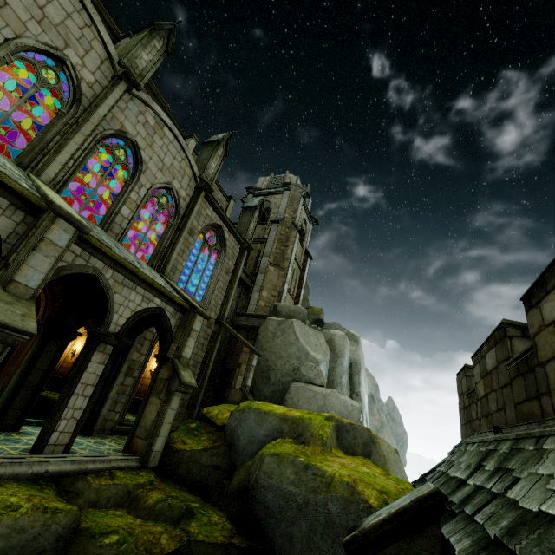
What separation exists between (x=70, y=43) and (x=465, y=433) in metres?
18.3

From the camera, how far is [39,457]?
6.75m

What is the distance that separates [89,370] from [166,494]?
14.0 ft

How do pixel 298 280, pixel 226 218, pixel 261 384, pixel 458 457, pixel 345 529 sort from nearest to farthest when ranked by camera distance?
pixel 345 529, pixel 458 457, pixel 261 384, pixel 226 218, pixel 298 280

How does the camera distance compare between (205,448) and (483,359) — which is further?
(205,448)

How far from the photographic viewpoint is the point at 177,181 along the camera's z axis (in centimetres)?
1495

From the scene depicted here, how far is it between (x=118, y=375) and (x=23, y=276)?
6.72 metres

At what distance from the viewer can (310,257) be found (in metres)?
29.1

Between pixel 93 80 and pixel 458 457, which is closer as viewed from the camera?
pixel 458 457

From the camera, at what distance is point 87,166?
74.3 feet

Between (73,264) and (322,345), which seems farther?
(322,345)

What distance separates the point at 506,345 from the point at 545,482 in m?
3.25

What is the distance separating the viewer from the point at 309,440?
8867mm

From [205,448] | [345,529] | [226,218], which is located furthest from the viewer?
[226,218]

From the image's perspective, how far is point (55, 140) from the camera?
31.6 ft

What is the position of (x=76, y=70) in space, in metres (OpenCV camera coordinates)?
(-7.37, -7.59, 10.19)

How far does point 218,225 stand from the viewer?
18.7 meters

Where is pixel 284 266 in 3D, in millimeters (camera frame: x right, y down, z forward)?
(636, -935, 23938)

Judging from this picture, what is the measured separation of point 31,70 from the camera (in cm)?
1778

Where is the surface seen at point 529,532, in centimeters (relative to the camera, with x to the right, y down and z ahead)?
(192, 195, 212)

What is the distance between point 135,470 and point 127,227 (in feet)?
30.2

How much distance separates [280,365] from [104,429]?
944 centimetres

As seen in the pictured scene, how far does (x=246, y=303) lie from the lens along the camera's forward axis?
22422 mm
